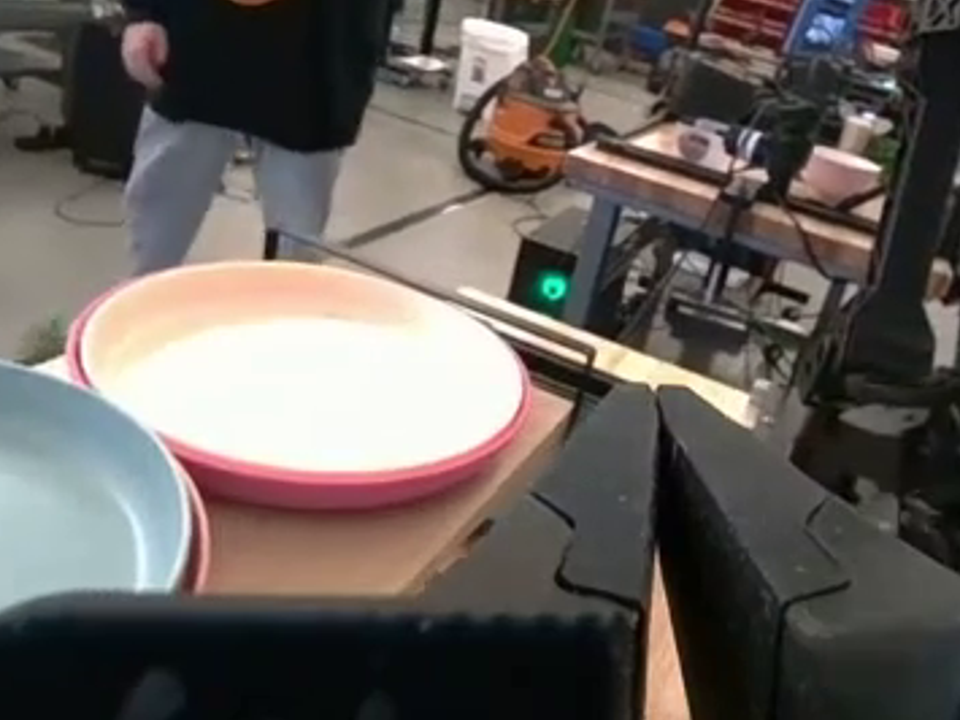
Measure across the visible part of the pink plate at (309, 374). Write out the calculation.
Physical span ~ 18.4 cm
Edges: (78, 372), (534, 399)
Apparent span = sqrt((534 - 78)**2 + (399 - 372)**2) = 457 px
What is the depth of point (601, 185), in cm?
177.3
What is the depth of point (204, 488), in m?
0.30
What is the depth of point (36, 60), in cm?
350.8
